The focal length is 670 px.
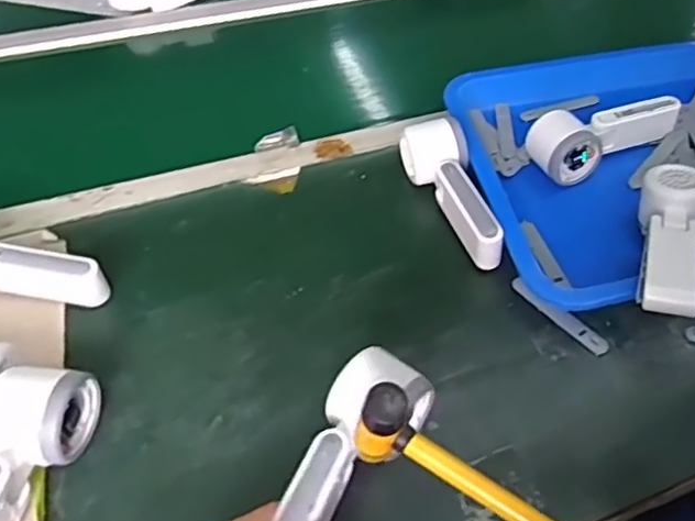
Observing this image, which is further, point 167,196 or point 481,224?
point 167,196

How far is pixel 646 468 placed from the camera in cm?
44.8

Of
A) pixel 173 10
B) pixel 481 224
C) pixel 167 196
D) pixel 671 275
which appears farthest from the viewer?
pixel 173 10

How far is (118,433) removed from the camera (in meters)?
0.512

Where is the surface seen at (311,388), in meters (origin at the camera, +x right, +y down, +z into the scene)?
(-0.023, 0.092, 0.514)

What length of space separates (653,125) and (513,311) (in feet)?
0.884

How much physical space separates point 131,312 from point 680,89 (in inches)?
25.01

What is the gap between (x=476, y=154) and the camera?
62.9 cm

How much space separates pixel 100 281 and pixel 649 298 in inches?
16.88

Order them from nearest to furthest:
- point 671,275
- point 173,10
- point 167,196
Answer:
1. point 671,275
2. point 167,196
3. point 173,10

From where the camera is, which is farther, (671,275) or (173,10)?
(173,10)

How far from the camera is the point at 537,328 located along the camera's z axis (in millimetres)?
533

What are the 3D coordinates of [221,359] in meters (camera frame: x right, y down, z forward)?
(-0.092, 0.074, 0.543)

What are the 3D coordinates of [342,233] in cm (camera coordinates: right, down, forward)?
(-0.2, -2.6, 62.4)

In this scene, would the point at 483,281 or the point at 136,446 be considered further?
the point at 483,281

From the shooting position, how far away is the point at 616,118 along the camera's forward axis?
62.0 centimetres

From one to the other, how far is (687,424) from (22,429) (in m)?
0.444

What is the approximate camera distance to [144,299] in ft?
1.938

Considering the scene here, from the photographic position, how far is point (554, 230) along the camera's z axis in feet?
2.032

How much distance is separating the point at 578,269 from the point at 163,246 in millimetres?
373

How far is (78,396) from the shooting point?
19.76 inches

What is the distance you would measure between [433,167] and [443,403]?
22.8cm

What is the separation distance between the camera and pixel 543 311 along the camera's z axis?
1.766ft
